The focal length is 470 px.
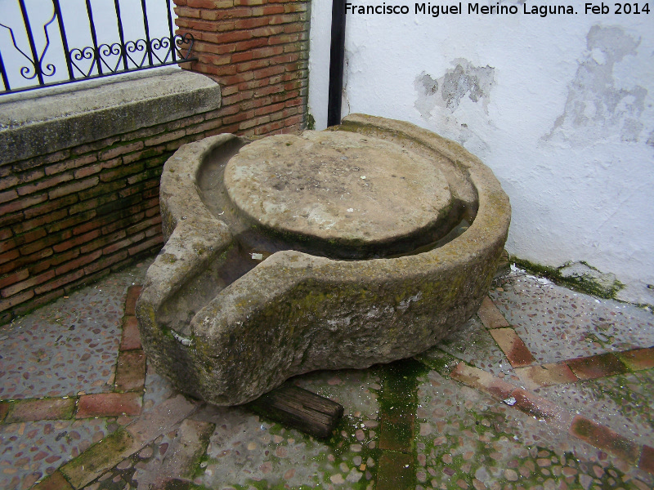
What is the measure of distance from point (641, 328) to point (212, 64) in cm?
325

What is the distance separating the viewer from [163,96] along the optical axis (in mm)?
2996

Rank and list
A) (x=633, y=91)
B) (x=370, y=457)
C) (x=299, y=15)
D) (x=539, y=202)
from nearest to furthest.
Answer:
(x=370, y=457), (x=633, y=91), (x=539, y=202), (x=299, y=15)

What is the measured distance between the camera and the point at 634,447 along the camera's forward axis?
7.02ft

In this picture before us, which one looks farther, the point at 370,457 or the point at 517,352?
the point at 517,352

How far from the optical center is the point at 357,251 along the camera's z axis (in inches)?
88.6

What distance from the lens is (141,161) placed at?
3.05m

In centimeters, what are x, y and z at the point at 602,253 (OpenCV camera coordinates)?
(174, 5, 299)

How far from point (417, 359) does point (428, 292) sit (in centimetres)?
61

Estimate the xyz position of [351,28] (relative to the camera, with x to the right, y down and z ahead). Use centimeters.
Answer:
(19, -166, 363)

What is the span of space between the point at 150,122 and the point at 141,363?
1493 mm

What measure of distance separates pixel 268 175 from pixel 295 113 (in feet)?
5.67

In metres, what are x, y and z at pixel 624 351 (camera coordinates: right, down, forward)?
(1.69, 0.60, 2.67)

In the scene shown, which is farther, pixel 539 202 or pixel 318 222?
pixel 539 202

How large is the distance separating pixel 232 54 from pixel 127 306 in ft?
6.14

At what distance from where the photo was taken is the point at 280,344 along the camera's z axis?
79.0 inches

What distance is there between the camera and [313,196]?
2471mm

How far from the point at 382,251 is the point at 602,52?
1.68 m

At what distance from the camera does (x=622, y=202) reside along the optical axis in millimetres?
2793

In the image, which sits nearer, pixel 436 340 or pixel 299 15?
pixel 436 340

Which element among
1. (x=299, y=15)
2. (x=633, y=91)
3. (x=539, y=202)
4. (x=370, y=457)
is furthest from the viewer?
(x=299, y=15)

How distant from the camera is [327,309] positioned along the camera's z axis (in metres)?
2.01

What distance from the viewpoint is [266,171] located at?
267 centimetres
